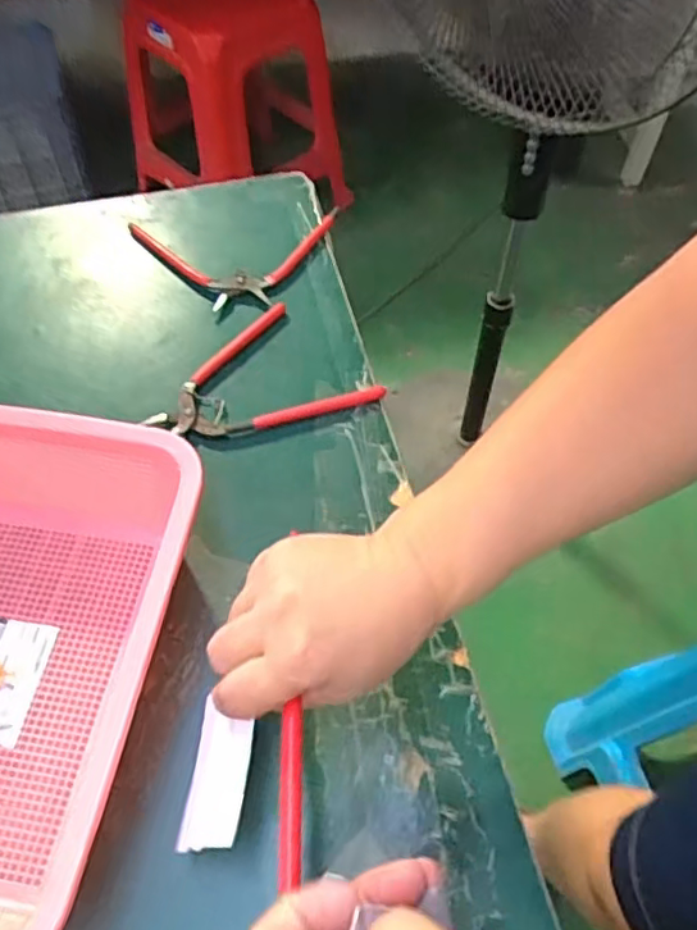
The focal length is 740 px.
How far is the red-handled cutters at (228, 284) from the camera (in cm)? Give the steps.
Edge pixels: (128, 229), (339, 213)
Actual span parallel to the image plane ≈ 17.0 cm
Apparent span = √((339 - 128)² + (229 - 213)²) = 212 px
Distance = focal length · actual span / apparent span = 740 · 17.0 / 212 = 59.3 cm
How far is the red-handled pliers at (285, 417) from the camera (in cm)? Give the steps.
Edge pixels: (175, 434), (379, 385)
Actual span parallel to the image plane ≈ 14.8 cm
Apparent span = √((379 - 175)² + (434 - 385)²) = 210 px
Distance = focal length · actual span / apparent span = 740 · 14.8 / 210 = 52.2 cm
